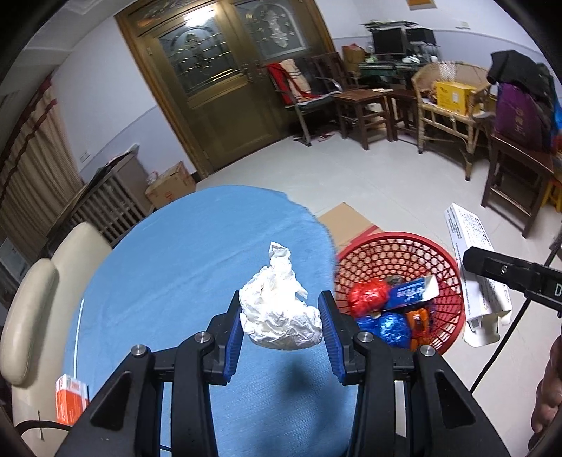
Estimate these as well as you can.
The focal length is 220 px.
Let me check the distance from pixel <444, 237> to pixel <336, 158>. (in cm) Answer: 119cm.
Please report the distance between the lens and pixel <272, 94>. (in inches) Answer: 87in.
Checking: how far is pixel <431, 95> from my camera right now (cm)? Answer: 106cm.
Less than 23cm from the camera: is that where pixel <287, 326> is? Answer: Yep.
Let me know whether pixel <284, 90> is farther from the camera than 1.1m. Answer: Yep.
